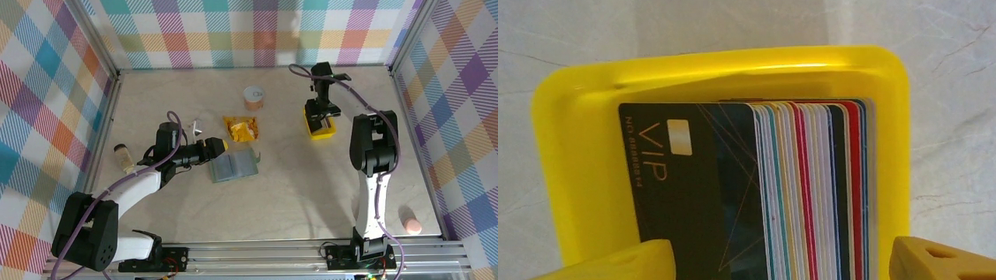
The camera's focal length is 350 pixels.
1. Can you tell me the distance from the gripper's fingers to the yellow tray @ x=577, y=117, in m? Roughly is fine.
0.08
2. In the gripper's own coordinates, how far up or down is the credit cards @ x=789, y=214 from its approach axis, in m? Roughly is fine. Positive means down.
-0.01
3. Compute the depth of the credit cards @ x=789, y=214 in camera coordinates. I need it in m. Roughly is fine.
0.09
